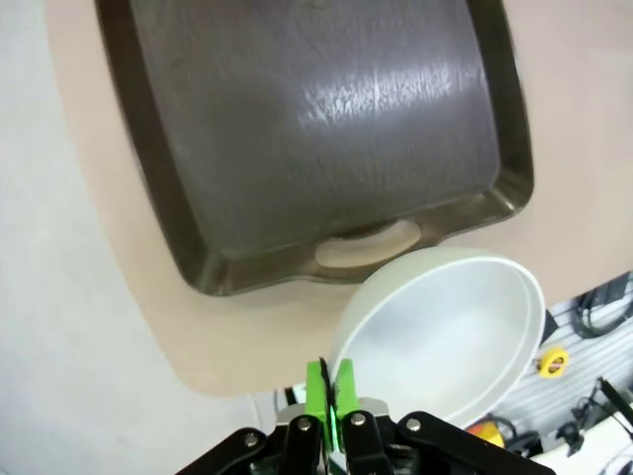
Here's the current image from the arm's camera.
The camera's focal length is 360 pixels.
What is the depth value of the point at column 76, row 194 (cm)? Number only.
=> 98.7
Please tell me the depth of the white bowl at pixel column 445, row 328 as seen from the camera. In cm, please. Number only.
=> 16.4
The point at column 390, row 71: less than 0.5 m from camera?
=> yes
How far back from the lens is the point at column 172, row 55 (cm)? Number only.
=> 22.1
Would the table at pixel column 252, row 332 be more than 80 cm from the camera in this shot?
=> no
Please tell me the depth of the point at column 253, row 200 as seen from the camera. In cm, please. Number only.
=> 26.5
